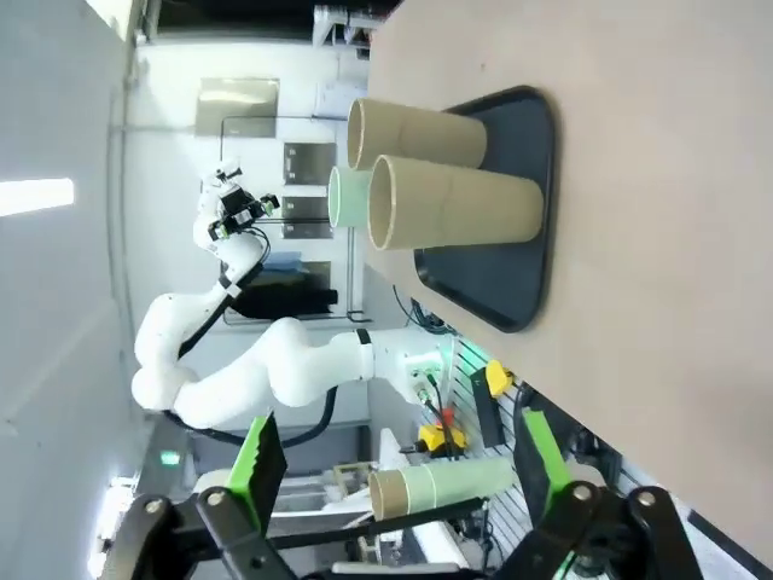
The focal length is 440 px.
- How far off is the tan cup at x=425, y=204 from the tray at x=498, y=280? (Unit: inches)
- about 6.9 in
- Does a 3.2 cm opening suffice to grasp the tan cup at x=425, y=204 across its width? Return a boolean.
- false
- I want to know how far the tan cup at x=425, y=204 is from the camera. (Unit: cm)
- about 36.0 cm
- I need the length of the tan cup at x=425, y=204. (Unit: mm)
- about 171 mm
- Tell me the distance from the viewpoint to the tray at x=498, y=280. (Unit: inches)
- about 19.5 in
